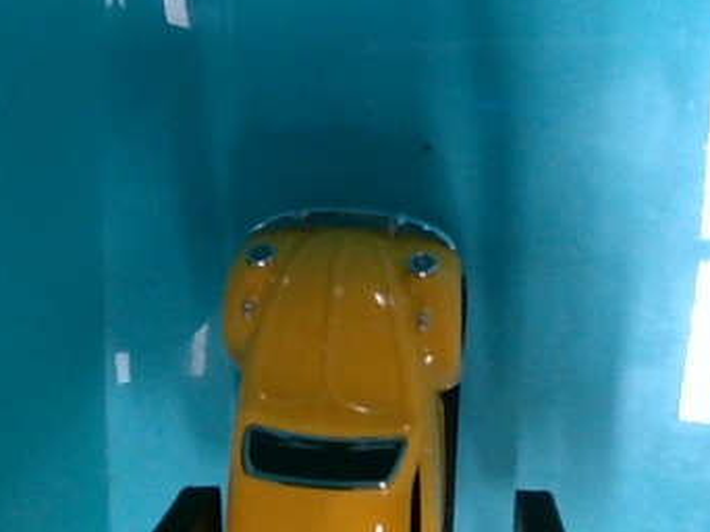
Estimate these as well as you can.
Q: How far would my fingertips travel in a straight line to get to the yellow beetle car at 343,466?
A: I'd put it at 4.5cm.
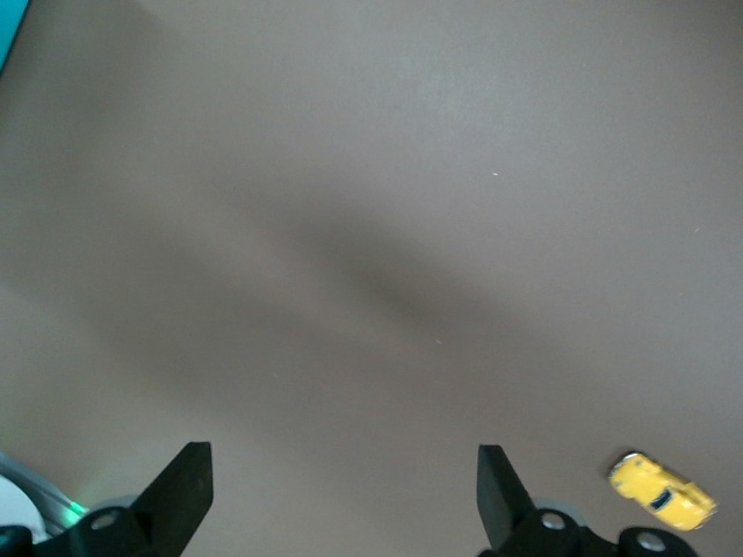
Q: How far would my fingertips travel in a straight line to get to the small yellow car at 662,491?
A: I'd put it at 43.9cm.
